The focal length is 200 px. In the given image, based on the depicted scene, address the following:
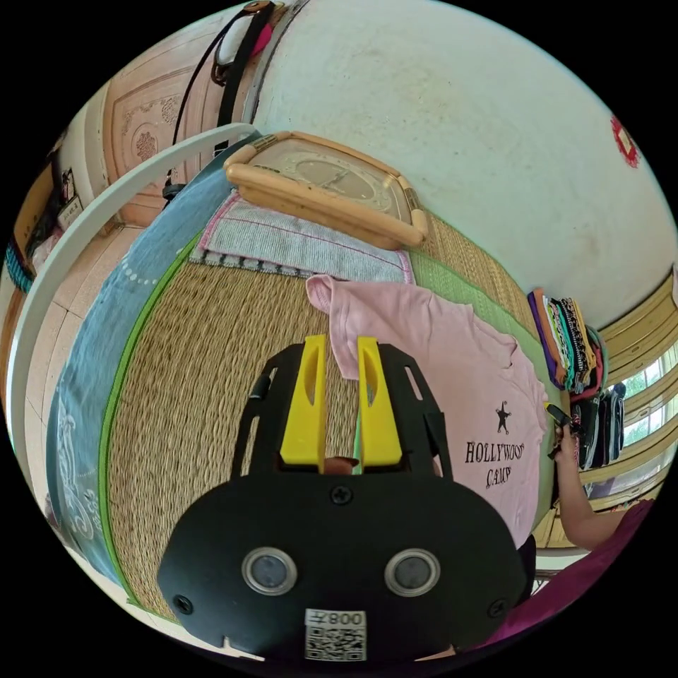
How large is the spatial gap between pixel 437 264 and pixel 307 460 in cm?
53.6

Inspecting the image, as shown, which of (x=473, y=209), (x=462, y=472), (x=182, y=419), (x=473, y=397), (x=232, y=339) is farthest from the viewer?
(x=473, y=209)

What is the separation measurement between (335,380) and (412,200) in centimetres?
47.0

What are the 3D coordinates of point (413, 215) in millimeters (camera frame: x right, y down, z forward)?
(156, -289, 371)

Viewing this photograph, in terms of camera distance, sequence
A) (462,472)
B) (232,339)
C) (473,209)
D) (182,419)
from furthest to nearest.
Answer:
1. (473,209)
2. (462,472)
3. (232,339)
4. (182,419)

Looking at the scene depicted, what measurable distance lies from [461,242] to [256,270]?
71.3 cm

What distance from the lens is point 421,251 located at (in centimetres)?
45.5

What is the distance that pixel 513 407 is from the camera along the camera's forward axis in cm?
40.6

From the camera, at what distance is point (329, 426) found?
229mm

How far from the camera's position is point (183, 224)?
231 mm

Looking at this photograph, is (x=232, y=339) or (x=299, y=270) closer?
(x=232, y=339)

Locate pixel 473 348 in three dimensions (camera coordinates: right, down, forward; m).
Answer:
(0.299, 0.007, 0.399)

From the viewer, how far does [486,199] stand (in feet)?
1.58

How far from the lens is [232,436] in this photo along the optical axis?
0.18m

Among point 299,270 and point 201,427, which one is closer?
point 201,427

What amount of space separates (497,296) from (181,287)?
0.87 metres

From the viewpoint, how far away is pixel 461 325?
0.40 m

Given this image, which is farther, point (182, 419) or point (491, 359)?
point (491, 359)

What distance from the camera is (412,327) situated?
32.7 cm

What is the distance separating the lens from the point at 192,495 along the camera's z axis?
13.7 cm

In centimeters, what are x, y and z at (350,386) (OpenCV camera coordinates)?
(0.9, 5.5, 26.0)

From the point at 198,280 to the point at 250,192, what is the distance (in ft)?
0.62

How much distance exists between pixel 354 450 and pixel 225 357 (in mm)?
193
